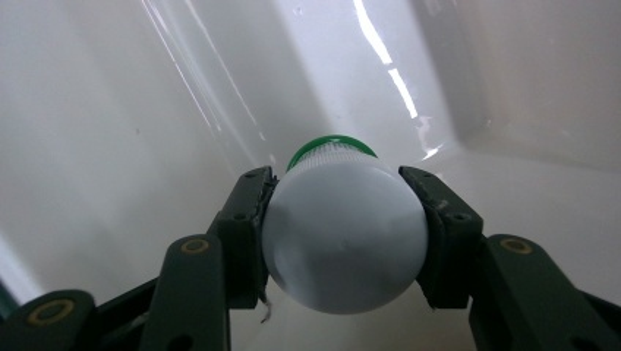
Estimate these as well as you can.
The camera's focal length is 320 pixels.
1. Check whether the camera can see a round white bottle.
yes
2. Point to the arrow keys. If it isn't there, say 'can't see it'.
can't see it
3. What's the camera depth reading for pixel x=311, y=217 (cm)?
approx. 7.7 cm
